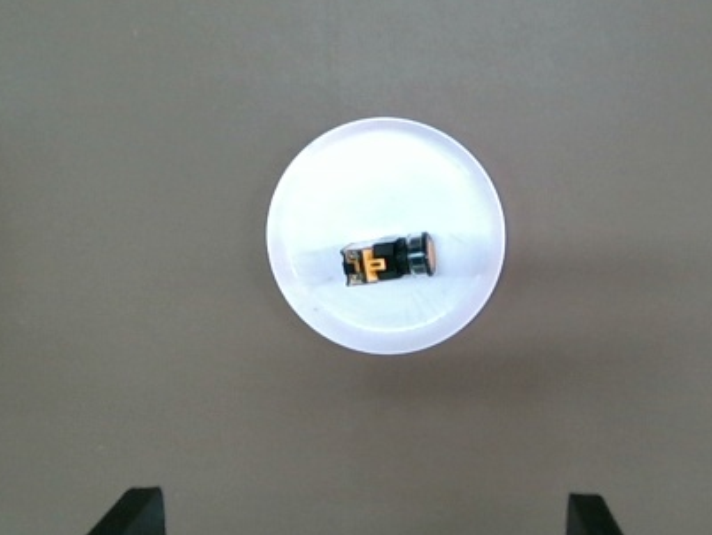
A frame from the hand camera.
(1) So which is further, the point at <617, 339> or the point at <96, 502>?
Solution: the point at <96, 502>
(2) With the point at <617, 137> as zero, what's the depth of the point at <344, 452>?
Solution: 8.0 centimetres
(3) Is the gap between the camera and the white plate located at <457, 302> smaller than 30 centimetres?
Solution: no
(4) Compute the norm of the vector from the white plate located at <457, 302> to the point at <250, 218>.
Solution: 17.8 centimetres
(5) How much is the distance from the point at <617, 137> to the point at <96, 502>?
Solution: 54.0 centimetres
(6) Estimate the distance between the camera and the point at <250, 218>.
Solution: 55.9 centimetres
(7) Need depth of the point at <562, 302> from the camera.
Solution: 53.6 centimetres
